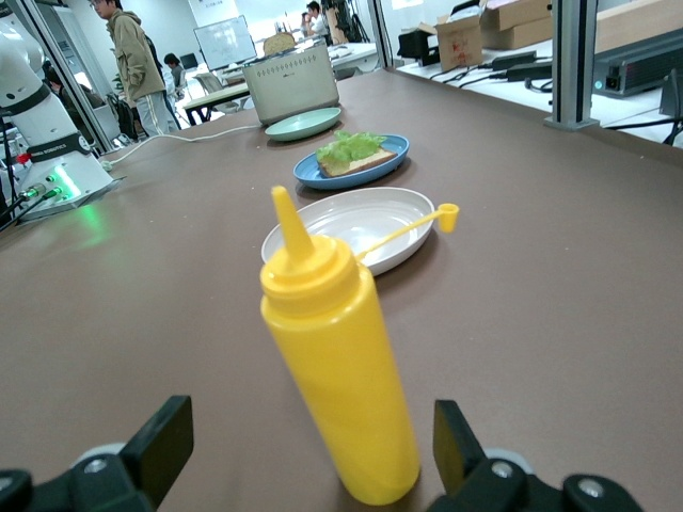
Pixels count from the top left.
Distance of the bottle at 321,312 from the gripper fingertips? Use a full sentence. From the end effector fingertips to the bottle at 321,312 it is 0.041 m.
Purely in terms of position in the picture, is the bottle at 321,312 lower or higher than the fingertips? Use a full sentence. The bottle at 321,312 is higher in the picture.
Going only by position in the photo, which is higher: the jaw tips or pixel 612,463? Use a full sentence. The jaw tips are higher in the photo.
